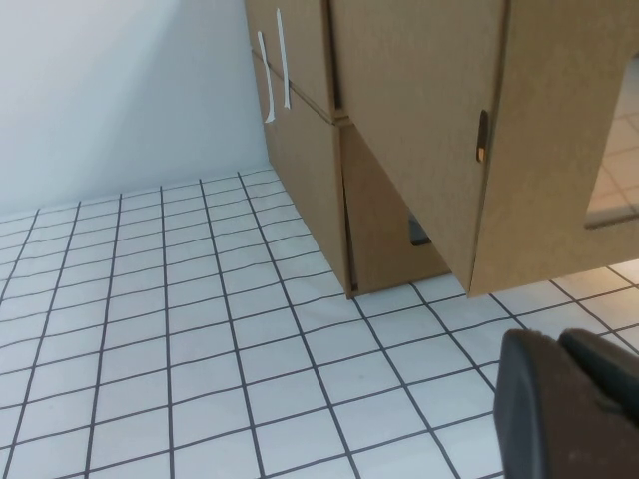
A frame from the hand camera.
Input: Say which is more distant from the camera: the spot at pixel [581, 346] or the spot at pixel [86, 364].
Output: The spot at pixel [86, 364].
Input: At what distance from the camera does the spot at pixel [367, 457] appear?
Output: Roughly 319 millimeters.
Input: The spot at pixel [43, 430] — depth?
Output: Roughly 373 millimeters.
Input: For this image, determine the depth of the spot at pixel [198, 383].
Output: Roughly 392 millimeters.
Input: what is distance between the spot at pixel [549, 288] and the spot at pixel [86, 364]
Output: Roughly 330 millimeters.
Input: Looking at this photo, what's the depth of the spot at pixel [432, 341]?
Output: Roughly 396 millimeters.
